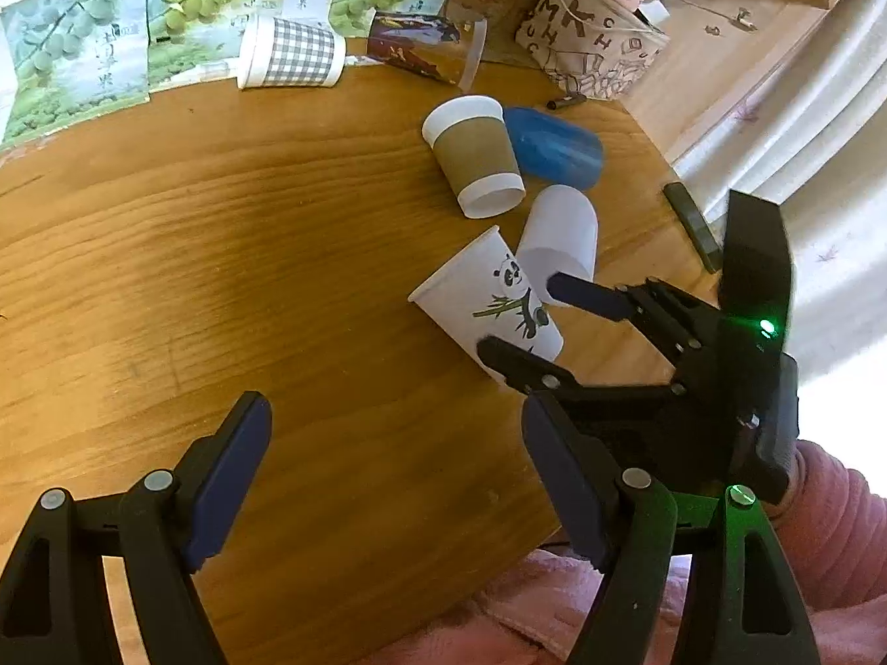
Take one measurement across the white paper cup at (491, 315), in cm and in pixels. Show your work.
True size ≈ 5.2 cm
Edges: (457, 343), (530, 286)
Size in pixels = sqrt((530 - 457)^2 + (343 - 286)^2) = 93 px
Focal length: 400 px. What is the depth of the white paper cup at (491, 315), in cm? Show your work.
Distance from the camera = focal length * true size / size in pixels = 400 * 5.2 / 93 = 22.4 cm
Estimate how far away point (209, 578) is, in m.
0.159
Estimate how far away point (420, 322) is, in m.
0.266
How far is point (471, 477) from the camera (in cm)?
23.1
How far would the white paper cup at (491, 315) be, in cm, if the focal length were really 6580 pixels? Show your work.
Distance from the camera = focal length * true size / size in pixels = 6580 * 5.2 / 93 = 367.9 cm
